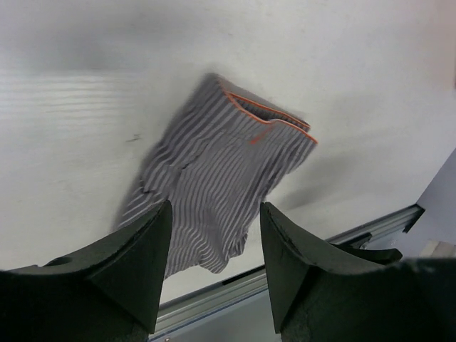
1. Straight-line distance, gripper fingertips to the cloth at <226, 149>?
14.0 cm
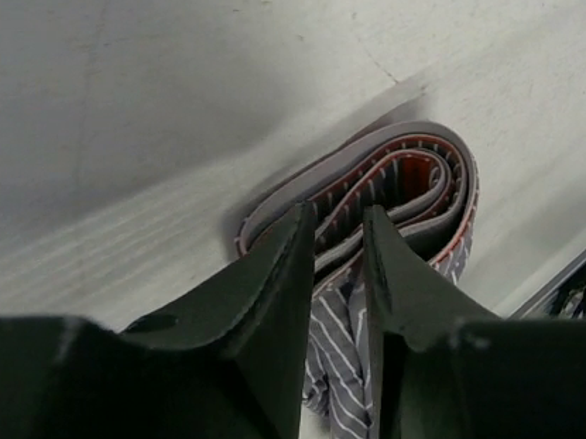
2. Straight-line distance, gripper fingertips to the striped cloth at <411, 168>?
5.1 cm
